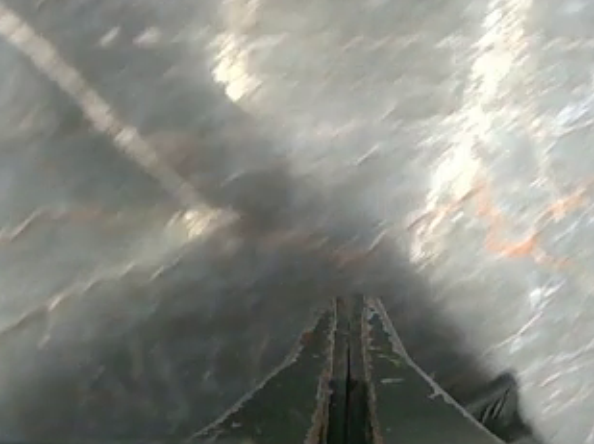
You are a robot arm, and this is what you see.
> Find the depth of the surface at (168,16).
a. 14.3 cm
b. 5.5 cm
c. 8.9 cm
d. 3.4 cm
a
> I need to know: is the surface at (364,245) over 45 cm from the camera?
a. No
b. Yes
a
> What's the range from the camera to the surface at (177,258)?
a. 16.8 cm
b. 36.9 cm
a
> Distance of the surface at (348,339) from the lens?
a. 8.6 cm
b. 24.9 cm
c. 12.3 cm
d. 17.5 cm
c
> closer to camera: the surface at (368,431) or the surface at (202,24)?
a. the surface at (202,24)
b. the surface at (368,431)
b
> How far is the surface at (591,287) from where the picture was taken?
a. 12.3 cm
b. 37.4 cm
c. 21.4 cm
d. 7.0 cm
c
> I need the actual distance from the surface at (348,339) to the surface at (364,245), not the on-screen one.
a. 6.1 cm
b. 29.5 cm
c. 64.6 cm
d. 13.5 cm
a
